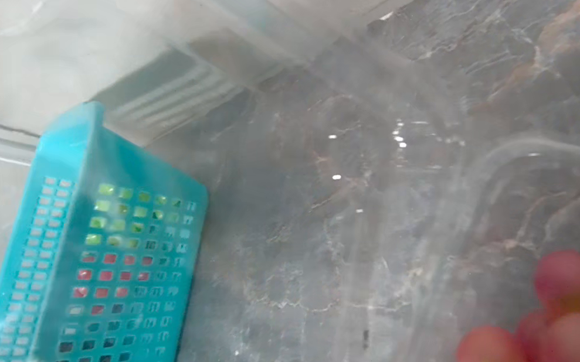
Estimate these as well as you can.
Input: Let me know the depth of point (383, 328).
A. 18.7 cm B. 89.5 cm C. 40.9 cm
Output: A
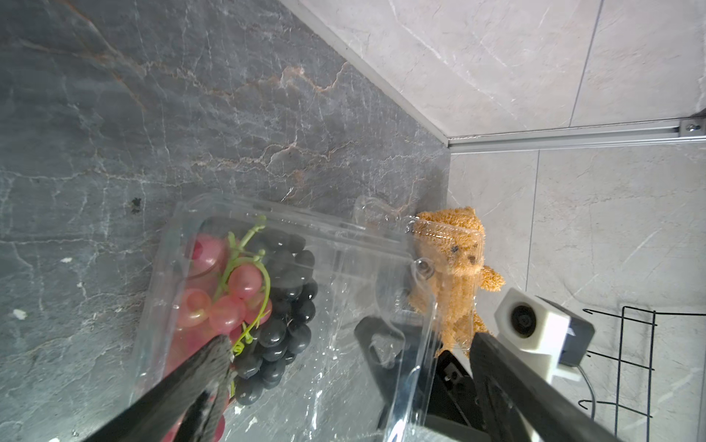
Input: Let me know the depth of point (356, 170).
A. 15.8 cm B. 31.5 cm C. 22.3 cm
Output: B
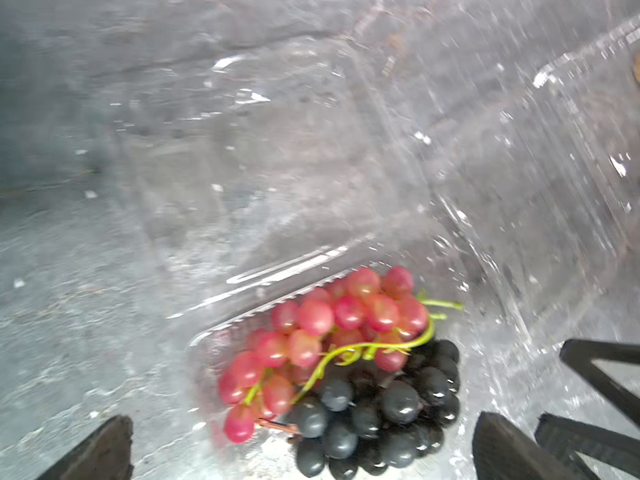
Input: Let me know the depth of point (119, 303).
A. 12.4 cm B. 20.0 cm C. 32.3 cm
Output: B
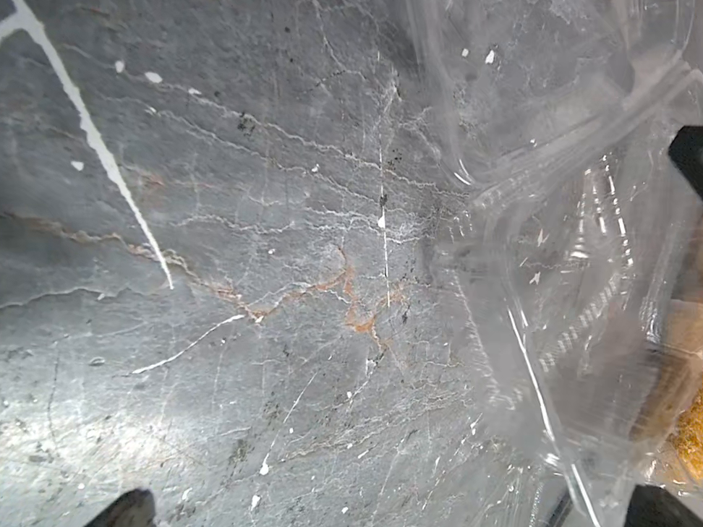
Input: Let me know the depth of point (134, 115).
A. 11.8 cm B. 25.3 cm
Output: A
